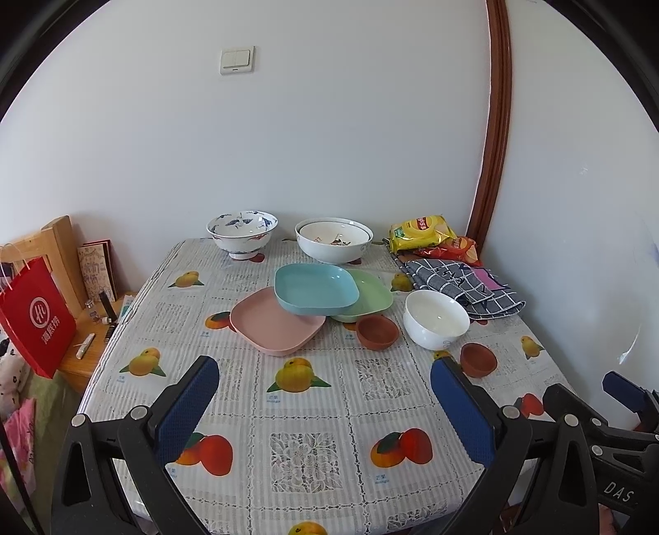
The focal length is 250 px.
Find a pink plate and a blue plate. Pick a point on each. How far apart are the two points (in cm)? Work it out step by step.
Pink plate: pixel (275, 331), depth ≈ 41.1 cm
Blue plate: pixel (305, 288), depth ≈ 46.6 cm
Gap across the image ≈ 8.4 cm
Depth gap = 46.6 − 41.1 = 5.5 cm
Straight-line distance = √(gap across the image² + depth gap²) = √(8.4² + 5.5²) = 10.0 cm
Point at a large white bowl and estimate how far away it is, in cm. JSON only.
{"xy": [435, 320], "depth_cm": 44.2}
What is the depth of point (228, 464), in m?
0.223
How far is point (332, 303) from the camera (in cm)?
42.9
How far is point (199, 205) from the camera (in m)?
0.649
